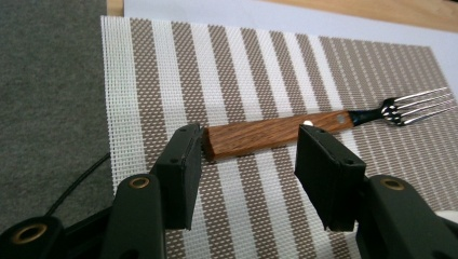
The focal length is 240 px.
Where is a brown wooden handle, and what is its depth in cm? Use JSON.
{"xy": [232, 139], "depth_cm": 11.7}
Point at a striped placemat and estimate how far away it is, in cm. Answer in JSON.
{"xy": [211, 75], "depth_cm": 13.7}
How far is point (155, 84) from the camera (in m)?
0.12
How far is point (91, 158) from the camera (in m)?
0.72
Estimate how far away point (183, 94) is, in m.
0.13
